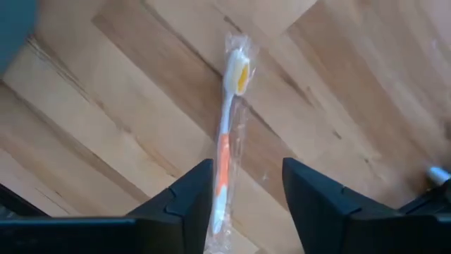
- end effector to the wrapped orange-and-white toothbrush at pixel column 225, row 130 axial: 77 millimetres
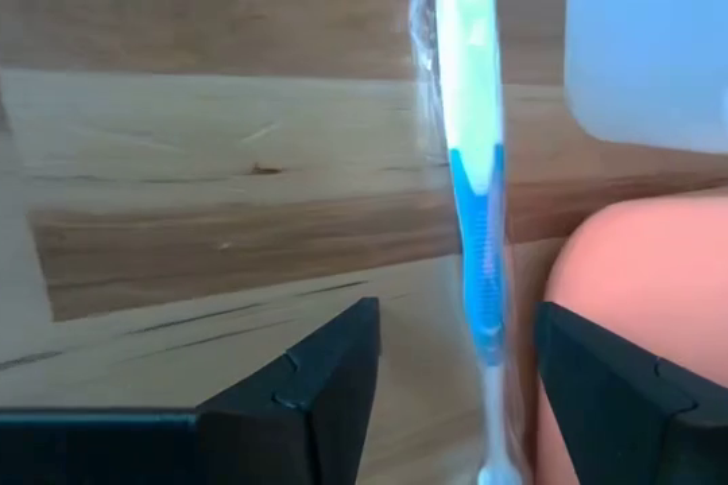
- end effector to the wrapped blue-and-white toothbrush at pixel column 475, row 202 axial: 8 millimetres
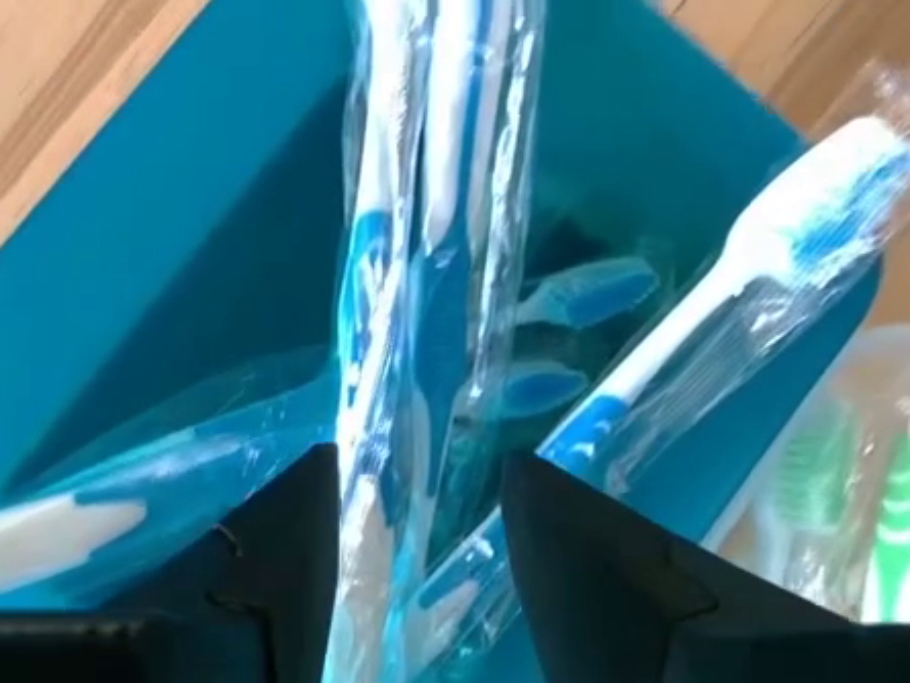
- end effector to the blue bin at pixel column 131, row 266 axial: 48 millimetres
